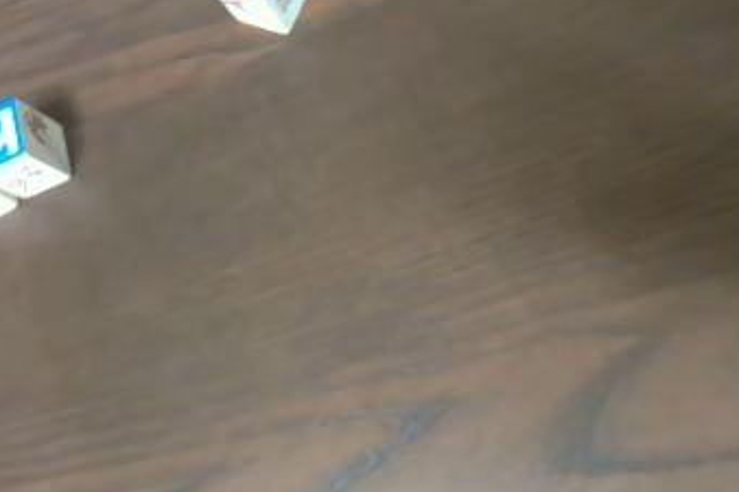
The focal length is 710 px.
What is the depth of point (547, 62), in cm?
29.6
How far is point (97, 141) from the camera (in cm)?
33.8
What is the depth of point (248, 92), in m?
0.325
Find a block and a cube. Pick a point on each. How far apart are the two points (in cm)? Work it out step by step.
Block: pixel (261, 5), depth ≈ 30.5 cm
Cube: pixel (18, 154), depth ≈ 30.8 cm
Gap in the image plane ≈ 12.5 cm
Depth gap = 30.8 - 30.5 = 0.3 cm
Total distance = √(gap in the image plane² + depth gap²) = √(12.5² + 0.3²) = 12.5 cm
